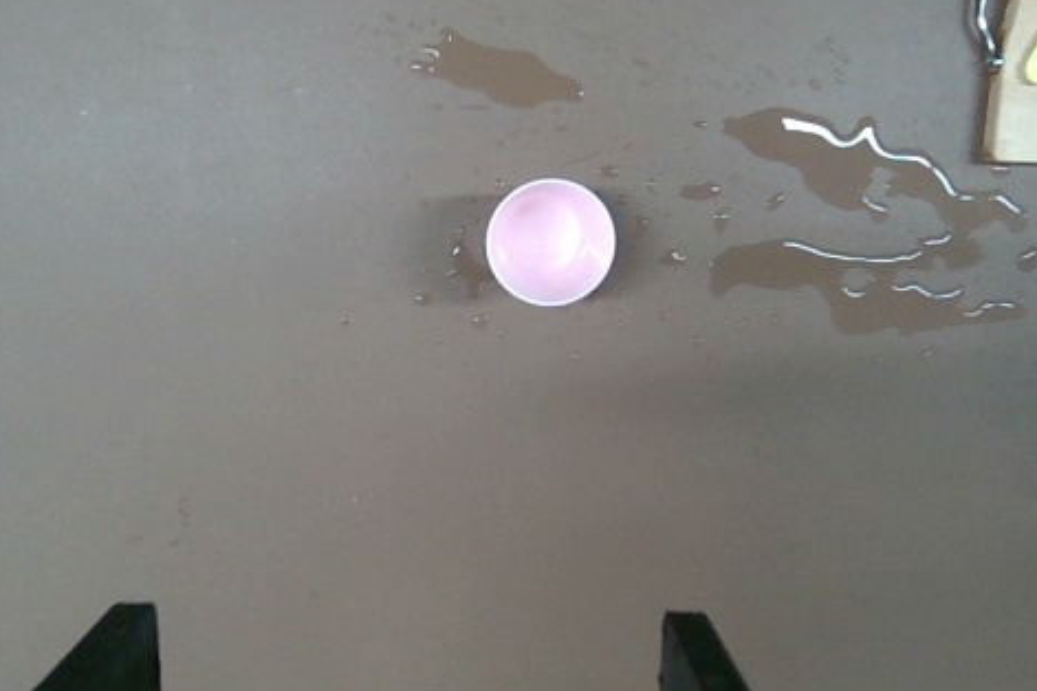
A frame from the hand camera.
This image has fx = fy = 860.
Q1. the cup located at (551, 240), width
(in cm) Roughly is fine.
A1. 8

